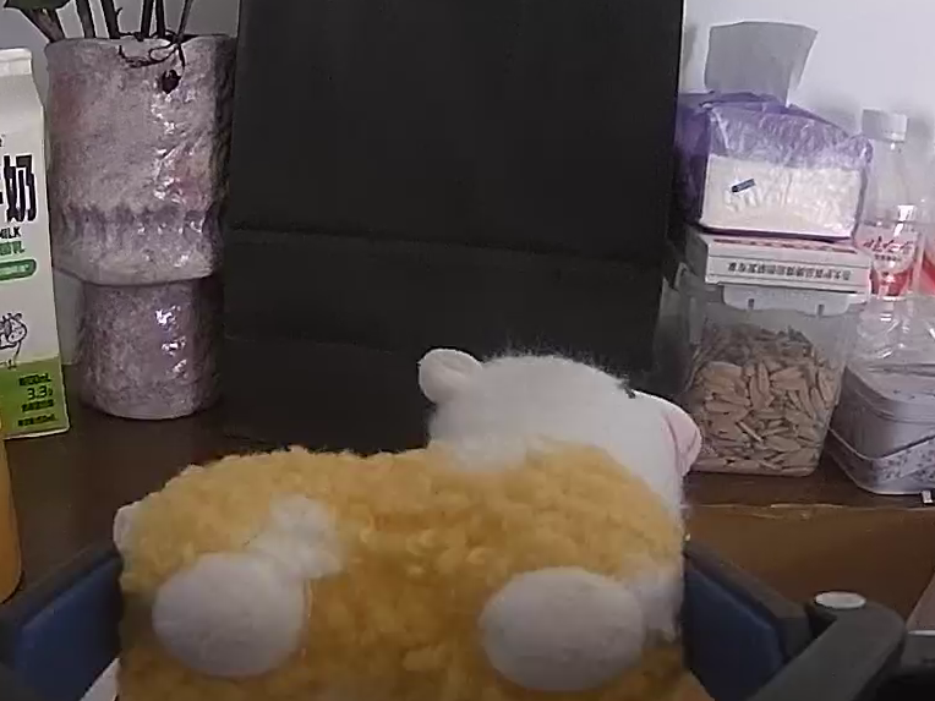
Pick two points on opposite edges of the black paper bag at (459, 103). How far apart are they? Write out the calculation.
True size ≈ 24.6 cm
Opposite edges: (235, 88), (672, 119)
Size in pixels = sqrt((672 - 235)^2 + (119 - 88)^2) = 438 px
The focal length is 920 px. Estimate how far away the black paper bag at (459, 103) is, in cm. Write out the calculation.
Distance = focal length * true size / size in pixels = 920 * 24.6 / 438 = 51.7 cm
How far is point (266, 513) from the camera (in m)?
0.127
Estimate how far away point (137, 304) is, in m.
0.550
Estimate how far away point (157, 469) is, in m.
0.510
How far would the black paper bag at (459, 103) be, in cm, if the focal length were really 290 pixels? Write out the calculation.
Distance = focal length * true size / size in pixels = 290 * 24.6 / 438 = 16.3 cm
